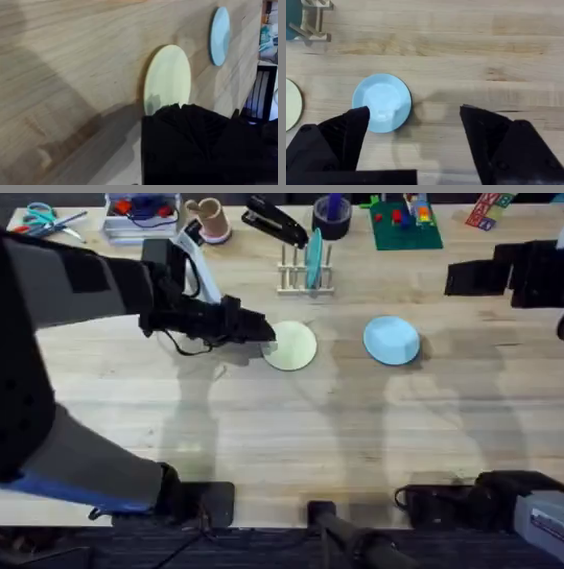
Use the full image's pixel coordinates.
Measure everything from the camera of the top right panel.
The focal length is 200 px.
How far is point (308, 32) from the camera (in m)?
0.392
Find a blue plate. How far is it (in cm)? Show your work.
Location: (382, 102)
Endpoints: (365, 78), (401, 125)
Apparent size = √((401 - 365)² + (125 - 78)²) = 59 px
Physical size ≈ 11.6 cm
Depth = focal length × physical size / apparent size = 200 × 11.6 / 59 = 39.3 cm
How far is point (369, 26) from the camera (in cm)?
40.5
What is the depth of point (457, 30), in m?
0.396
